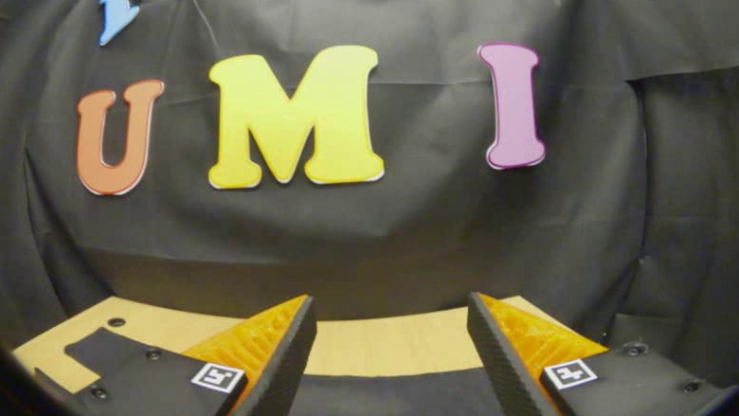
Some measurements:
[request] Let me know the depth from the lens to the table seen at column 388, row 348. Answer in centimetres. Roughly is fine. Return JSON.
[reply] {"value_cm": 54}
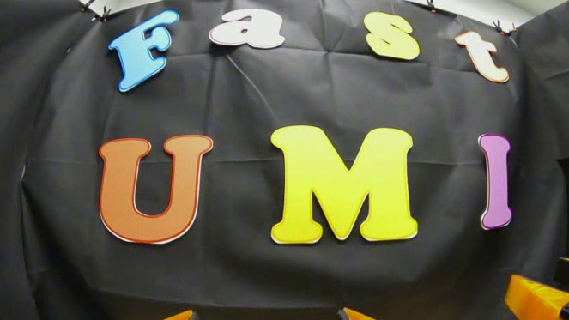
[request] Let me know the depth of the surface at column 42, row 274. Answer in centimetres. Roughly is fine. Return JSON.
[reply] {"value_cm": 46}
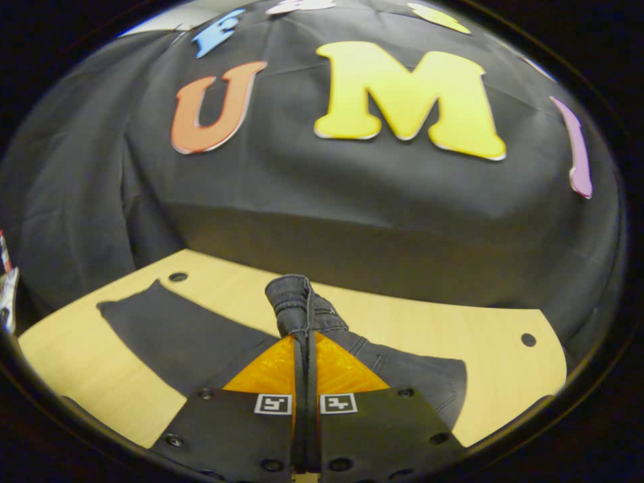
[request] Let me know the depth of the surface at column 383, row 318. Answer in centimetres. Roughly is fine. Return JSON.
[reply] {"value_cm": 47}
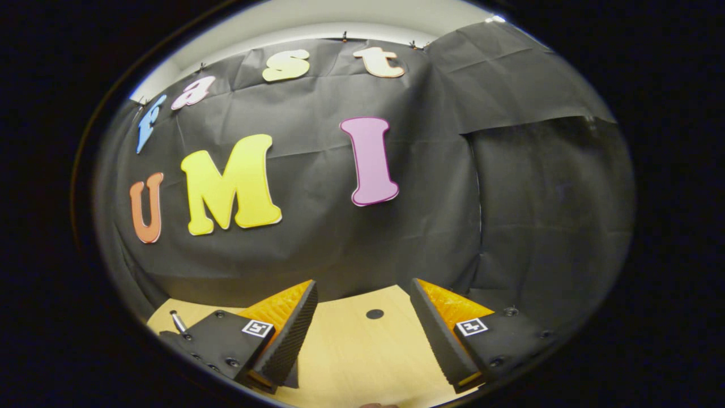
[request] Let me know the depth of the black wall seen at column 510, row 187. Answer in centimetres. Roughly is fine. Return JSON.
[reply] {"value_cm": 56}
